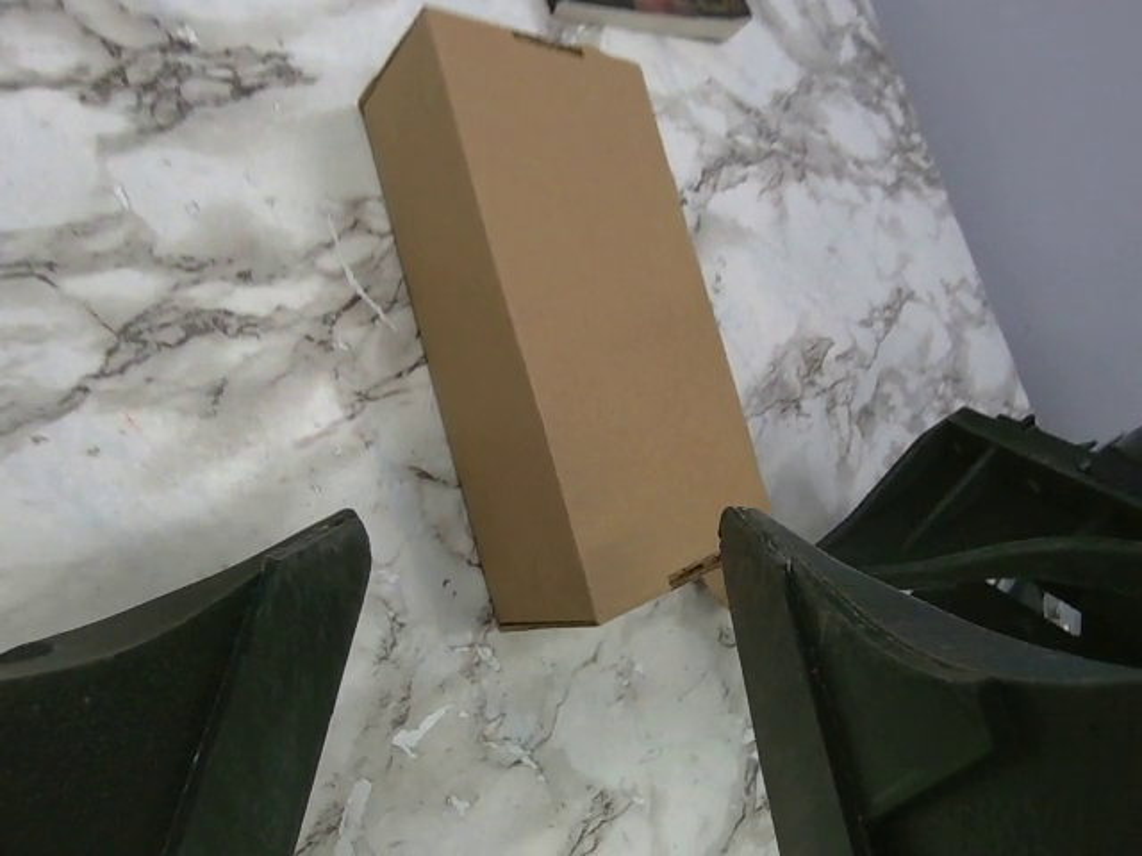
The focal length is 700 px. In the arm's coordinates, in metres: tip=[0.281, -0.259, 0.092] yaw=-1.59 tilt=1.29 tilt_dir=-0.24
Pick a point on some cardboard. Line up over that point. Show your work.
Cardboard: at (600, 444)
Going straight down, the gripper lands at: (386, 570)
Gap right in the picture ≈ 0.038 m
Gap up in the picture ≈ 0.033 m
Picture right, in the arm's axes = (cos(yaw), sin(yaw)) = (cos(-1.59), sin(-1.59)) = (-0.019, -1.000)
Picture up, in the arm's axes = (-sin(yaw), cos(yaw)) = (1.000, -0.019)
Move = gap right × picture right + gap up × picture up = 0.038 × (-0.019, -1.000) + 0.033 × (1.000, -0.019) = (0.032, -0.039) m
New position = tip + move = (0.281, -0.259) + (0.032, -0.039) = (0.313, -0.298) m
Distance to move = √(0.032² + (-0.039)²) = 0.050 m
Already lined up (within 0.02 m)? 0.050 ≥ 0.02, so no
